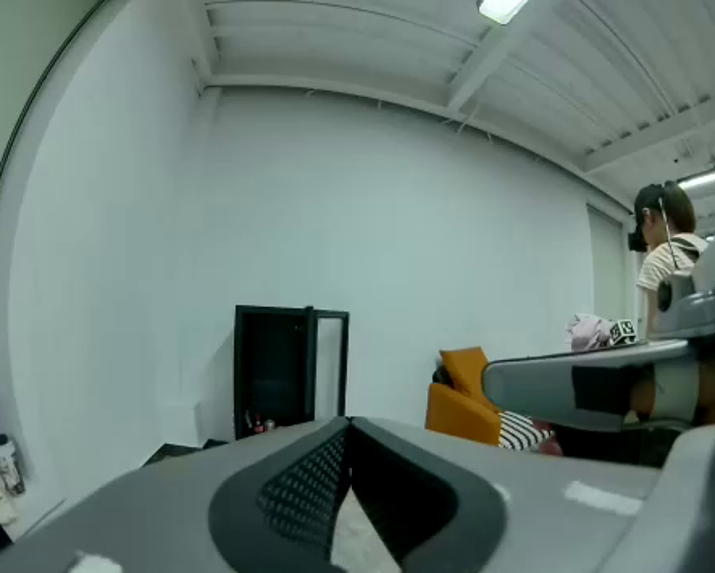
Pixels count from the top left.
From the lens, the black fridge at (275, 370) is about 4.6 ft away.
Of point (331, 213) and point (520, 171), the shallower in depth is point (331, 213).
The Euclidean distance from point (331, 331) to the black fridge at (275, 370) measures 1.4 ft.
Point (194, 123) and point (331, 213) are 4.2 ft apart.
